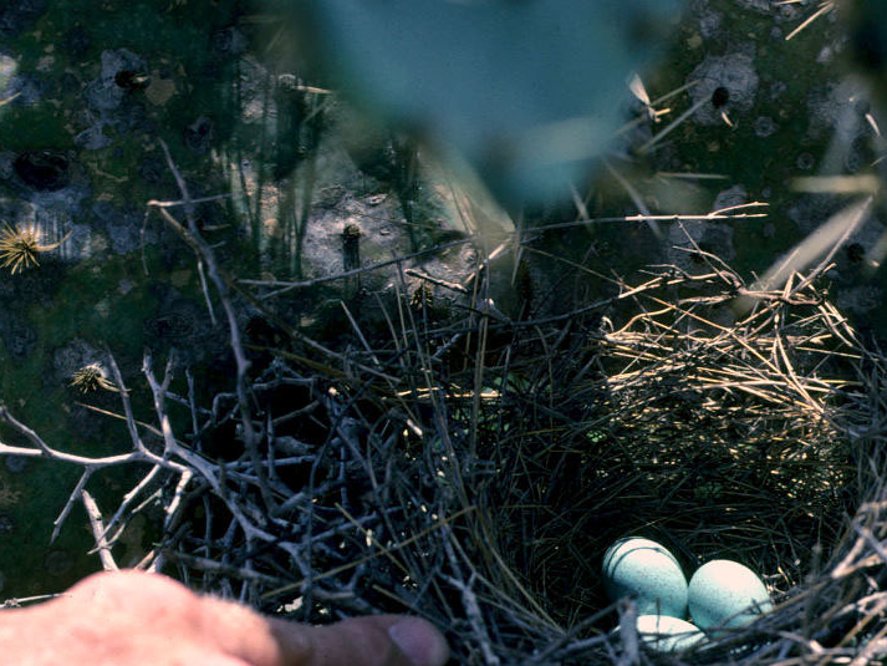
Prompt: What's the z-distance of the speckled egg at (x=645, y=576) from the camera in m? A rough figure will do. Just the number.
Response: 0.38

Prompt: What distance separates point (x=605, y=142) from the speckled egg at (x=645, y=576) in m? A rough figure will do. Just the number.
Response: 0.13

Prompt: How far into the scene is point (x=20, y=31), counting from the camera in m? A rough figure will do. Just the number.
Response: 0.37

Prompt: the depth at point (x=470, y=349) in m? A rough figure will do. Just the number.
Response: 0.39

